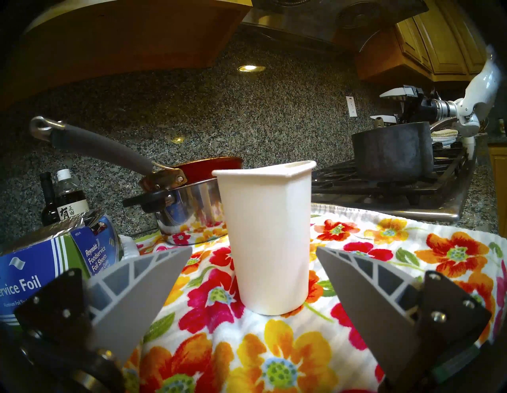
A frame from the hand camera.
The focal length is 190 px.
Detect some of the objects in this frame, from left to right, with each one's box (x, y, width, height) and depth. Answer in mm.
floral cloth: [124, 204, 383, 189]; 129 mm
stainless steel pot: [155, 178, 72, 67]; 311 mm
white paper cup: [212, 161, 104, 154]; 112 mm
gas stove: [312, 147, 163, 75]; 231 mm
black cooking pot: [352, 122, 81, 60]; 284 mm
wooden cabinet: [355, 23, 77, 67]; 815 mm

